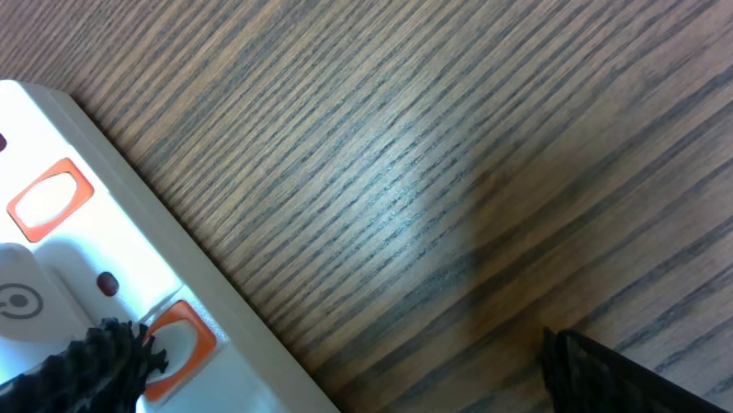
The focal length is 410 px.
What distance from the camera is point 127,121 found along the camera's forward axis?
132 millimetres

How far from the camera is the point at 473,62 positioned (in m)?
0.108

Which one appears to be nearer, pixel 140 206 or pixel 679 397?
pixel 679 397

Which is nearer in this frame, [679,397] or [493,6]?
[679,397]

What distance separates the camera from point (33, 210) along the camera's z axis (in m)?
0.110

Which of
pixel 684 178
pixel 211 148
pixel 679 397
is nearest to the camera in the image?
pixel 679 397

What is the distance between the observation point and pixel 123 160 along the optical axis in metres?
0.129

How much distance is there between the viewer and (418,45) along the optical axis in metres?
0.111

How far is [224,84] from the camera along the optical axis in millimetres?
124

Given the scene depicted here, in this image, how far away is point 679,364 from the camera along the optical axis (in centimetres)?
9.8

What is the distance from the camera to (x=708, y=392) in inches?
3.81

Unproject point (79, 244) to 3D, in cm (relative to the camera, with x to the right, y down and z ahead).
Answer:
(-7.7, 1.0, 10.8)

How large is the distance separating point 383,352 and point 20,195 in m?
0.110

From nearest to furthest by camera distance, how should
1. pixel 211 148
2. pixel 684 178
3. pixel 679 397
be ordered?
pixel 679 397 < pixel 684 178 < pixel 211 148

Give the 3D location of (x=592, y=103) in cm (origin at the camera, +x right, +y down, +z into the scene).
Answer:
(5.5, -2.5, 10.1)

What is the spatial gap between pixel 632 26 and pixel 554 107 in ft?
0.084

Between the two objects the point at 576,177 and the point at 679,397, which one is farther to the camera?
the point at 576,177

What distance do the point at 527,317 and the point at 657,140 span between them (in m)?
0.052

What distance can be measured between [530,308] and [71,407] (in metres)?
0.099

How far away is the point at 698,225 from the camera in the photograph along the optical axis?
97 mm

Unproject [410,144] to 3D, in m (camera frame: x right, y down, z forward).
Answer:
(0.012, -0.017, 0.111)

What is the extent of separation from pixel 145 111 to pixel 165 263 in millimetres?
54

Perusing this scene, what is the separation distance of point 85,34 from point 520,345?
0.548 ft
